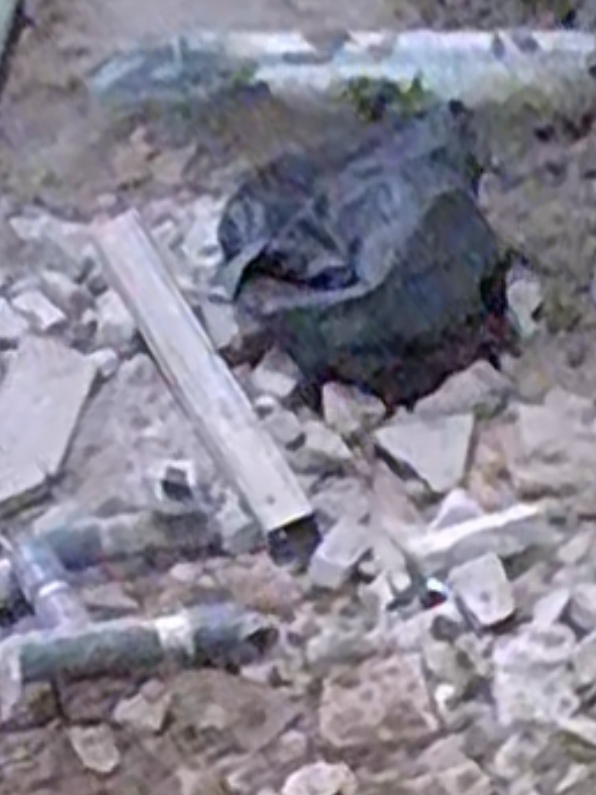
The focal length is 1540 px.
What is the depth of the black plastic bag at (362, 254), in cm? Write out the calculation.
Endpoints: (392, 119), (392, 406)
True size ≈ 20.6 cm
Size in the image = 406 - 119 = 287 px
Distance = focal length * true size / size in the image = 1540 * 20.6 / 287 = 110.5 cm
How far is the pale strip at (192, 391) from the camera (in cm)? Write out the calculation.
Endpoints: (106, 220), (289, 527)
True size ≈ 26.8 cm
Size in the image = sqrt((289 - 106)^2 + (527 - 220)^2) = 357 px
Distance = focal length * true size / size in the image = 1540 * 26.8 / 357 = 115.6 cm
